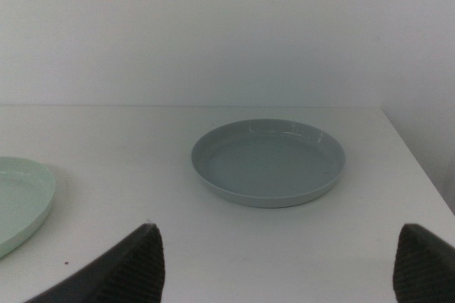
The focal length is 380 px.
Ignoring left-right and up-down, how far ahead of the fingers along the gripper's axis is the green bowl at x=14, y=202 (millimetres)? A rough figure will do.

251 millimetres

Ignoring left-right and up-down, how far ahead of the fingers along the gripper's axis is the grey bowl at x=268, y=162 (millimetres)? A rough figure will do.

347 millimetres

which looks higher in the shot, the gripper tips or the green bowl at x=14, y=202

the green bowl at x=14, y=202

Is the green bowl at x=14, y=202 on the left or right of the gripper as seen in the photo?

left

